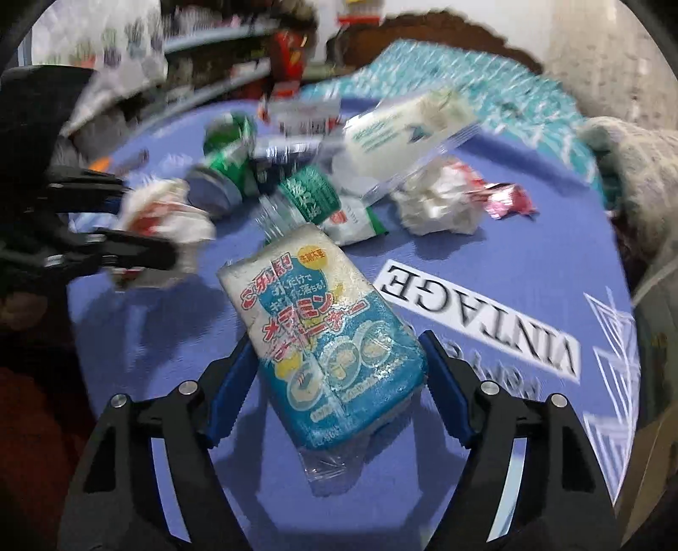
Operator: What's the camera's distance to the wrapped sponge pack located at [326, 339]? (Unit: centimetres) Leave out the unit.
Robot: 9.8
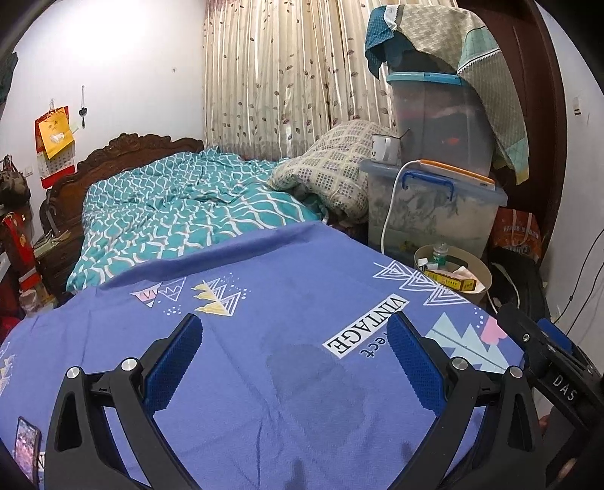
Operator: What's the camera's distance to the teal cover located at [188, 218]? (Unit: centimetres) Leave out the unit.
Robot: 90.0
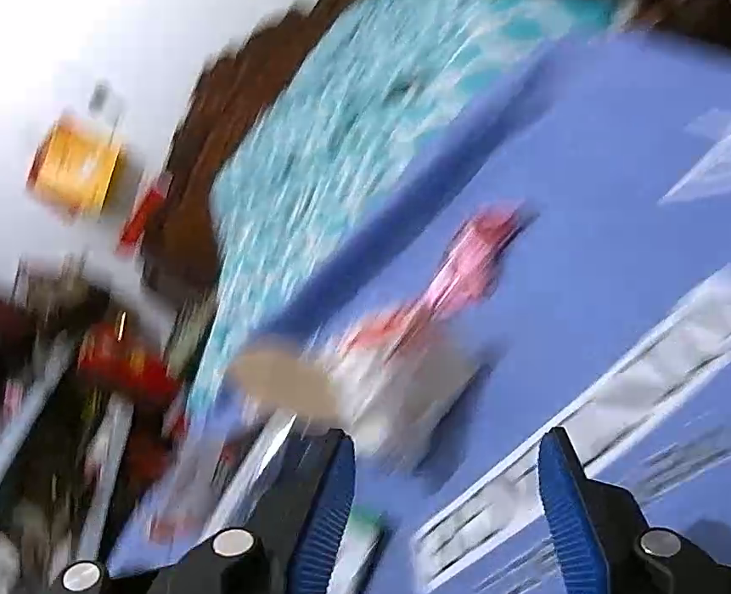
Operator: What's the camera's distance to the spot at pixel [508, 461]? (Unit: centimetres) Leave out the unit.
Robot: 21.4
